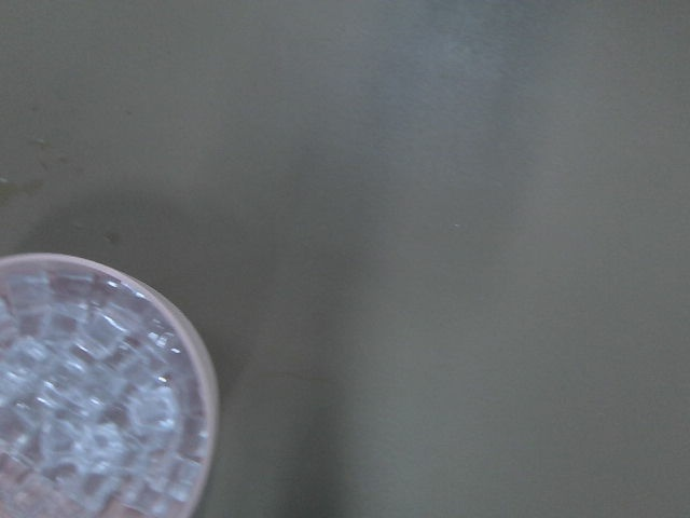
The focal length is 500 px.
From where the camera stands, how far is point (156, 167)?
38.1 centimetres

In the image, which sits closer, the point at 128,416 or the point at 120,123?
the point at 128,416

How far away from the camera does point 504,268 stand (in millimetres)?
367

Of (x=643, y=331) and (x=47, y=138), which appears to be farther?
(x=47, y=138)

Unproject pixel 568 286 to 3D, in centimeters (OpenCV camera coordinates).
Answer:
(16.2, 2.1, 36.4)

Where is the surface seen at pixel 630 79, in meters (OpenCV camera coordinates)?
(0.208, -0.131, 0.365)

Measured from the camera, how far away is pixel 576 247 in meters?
0.365

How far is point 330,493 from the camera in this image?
0.369 meters

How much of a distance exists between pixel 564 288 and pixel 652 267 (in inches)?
2.58

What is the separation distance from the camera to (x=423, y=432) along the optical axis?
0.367 metres

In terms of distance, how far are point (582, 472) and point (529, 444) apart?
43mm

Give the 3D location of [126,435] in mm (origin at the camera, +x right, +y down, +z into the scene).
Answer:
(-142, 115, 321)

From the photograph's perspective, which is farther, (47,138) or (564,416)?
(47,138)

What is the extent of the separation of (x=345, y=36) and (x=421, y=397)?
0.904 feet

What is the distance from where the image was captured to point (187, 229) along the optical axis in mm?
379

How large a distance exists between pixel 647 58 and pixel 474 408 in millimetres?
286

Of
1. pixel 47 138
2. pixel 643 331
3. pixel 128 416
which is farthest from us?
pixel 47 138

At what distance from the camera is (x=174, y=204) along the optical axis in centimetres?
38.0

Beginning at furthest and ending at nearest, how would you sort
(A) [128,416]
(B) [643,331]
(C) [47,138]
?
(C) [47,138] > (B) [643,331] > (A) [128,416]

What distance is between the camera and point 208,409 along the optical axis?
0.278 meters

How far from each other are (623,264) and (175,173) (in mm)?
340

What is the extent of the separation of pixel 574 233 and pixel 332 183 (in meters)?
0.181

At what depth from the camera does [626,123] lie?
0.364 metres
